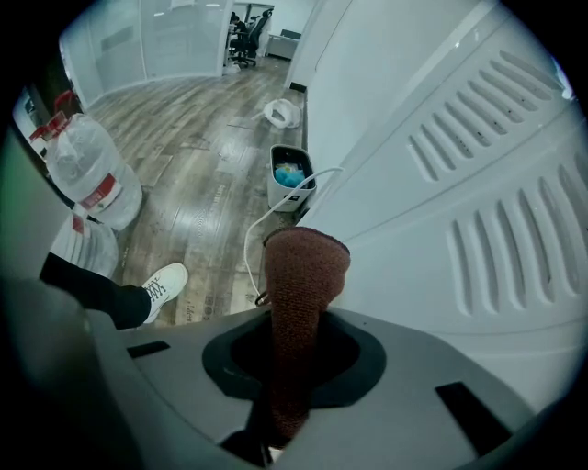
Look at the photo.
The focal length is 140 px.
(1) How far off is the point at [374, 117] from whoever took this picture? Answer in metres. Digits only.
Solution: 0.223
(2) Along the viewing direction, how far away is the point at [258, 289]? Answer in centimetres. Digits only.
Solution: 49.7
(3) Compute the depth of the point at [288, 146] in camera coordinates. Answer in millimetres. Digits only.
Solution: 539
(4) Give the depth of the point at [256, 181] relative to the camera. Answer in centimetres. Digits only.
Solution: 64.9
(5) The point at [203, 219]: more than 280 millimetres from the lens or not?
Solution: yes
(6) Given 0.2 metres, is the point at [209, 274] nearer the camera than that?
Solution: no
